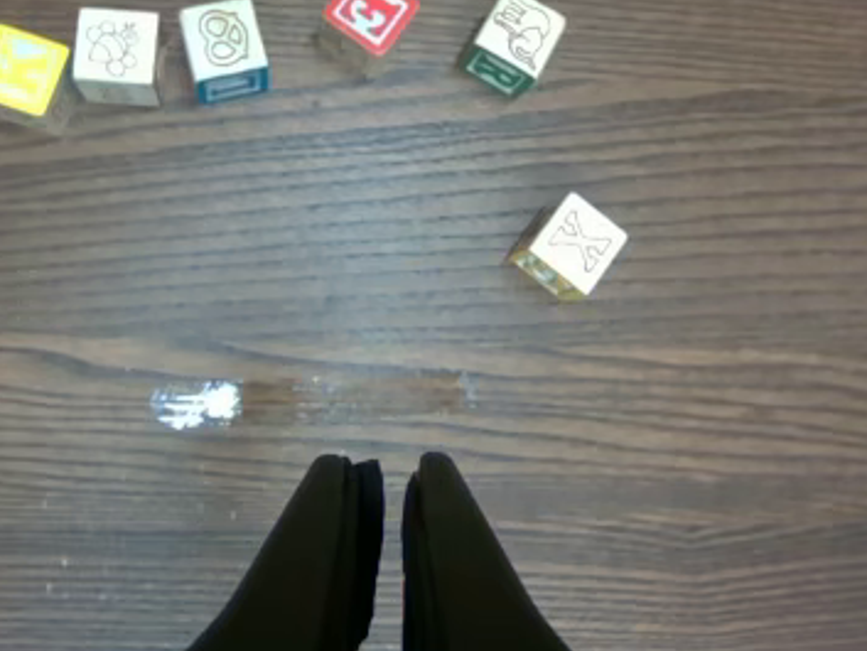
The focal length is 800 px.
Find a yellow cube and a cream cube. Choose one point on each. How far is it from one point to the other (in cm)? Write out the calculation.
Yellow cube: pixel (20, 84), depth ≈ 30.0 cm
Cream cube: pixel (119, 52), depth ≈ 30.6 cm
Difference in the image plane ≈ 3.8 cm
Depth difference = 30.6 − 30.0 = 0.6 cm
Distance = √(difference in the image plane² + depth difference²) = √(3.8² + 0.6²) = 3.8 cm
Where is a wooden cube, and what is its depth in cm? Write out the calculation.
Pixel: (571, 244)
Edges: (533, 221), (602, 272)
Size in the image = √((602 − 533)² + (272 − 221)²) = 86 px
Actual size ≈ 3.4 cm
Distance from the camera = focal length × actual size / size in the image = 800 × 3.4 / 86 = 31.6 cm
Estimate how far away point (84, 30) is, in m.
0.306
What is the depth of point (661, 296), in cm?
34.8
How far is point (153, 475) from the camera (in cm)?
31.1
